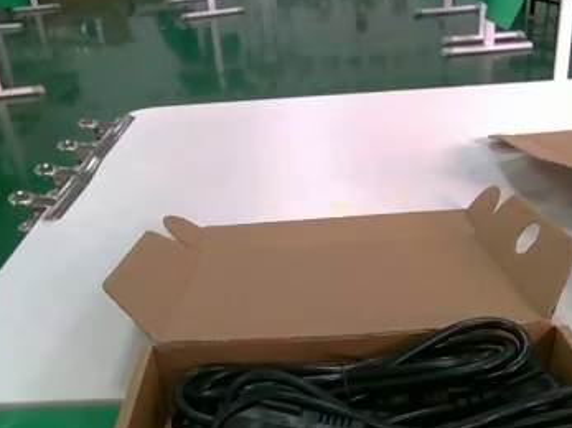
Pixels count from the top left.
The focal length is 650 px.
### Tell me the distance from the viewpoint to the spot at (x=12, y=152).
The camera is 307.2 centimetres from the spot at (x=12, y=152).

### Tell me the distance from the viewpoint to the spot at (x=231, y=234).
The camera is 55.9 centimetres from the spot at (x=231, y=234).

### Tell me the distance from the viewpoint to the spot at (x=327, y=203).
The camera is 62.7 centimetres from the spot at (x=327, y=203).

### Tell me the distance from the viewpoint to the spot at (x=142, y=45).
The camera is 461.1 centimetres from the spot at (x=142, y=45).

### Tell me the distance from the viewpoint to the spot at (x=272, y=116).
The camera is 86.3 centimetres from the spot at (x=272, y=116).

